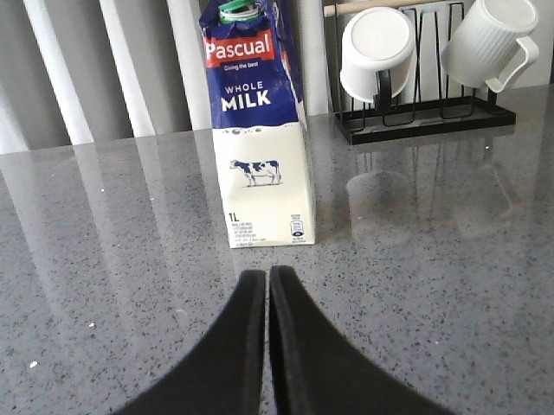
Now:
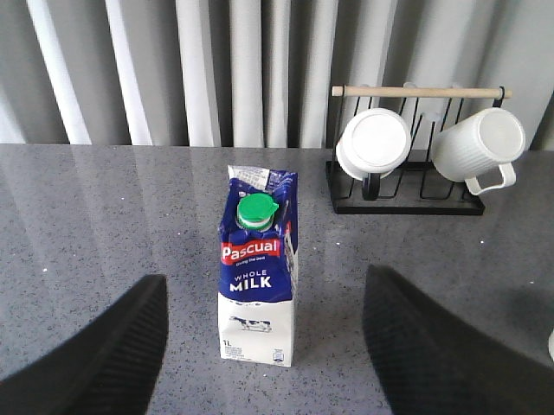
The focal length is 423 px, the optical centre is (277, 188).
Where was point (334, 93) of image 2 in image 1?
[327, 13]
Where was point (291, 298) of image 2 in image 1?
[296, 119]
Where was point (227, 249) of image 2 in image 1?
[210, 45]
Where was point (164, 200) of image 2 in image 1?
[165, 161]
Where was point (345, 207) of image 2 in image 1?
[361, 135]
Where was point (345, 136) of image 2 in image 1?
[345, 39]
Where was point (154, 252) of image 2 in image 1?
[155, 192]
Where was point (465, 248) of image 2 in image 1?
[503, 144]
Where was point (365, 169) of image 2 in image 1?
[371, 67]
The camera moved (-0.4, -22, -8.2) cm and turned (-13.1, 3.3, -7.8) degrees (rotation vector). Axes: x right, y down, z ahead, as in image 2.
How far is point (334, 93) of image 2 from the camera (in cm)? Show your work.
In image 1: (327, 13)
Lens distortion: small
With the camera's turn undone = (327, 13) rotated by (13.1, -3.3, 7.8) degrees = (341, -104)
Parallax in y = -104 - 93 = -197 px
Pixels from centre = -104 - 188 = -292 px
Depth = (focal length * move down - pixels from centre * move ahead) / parallax = (423 * (-22) - (-292) * (-8.2)) / (-197) = (-9306 - 2394.4) / (-197) = -11700.4 / (-197) = 59.4 cm
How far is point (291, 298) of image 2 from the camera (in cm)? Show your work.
In image 1: (296, 119)
Lens distortion: small
With the camera's turn undone = (296, 119) rotated by (13.1, -3.3, 7.8) degrees = (289, 16)
Parallax in y = 16 - 298 = -282 px
Pixels from centre = 16 - 188 = -172 px
Depth = (focal length * move down - pixels from centre * move ahead) / parallax = (423 * (-22) - (-172) * (-8.2)) / (-282) = (-9306 - 1410.4) / (-282) = -10716.4 / (-282) = 38.0 cm
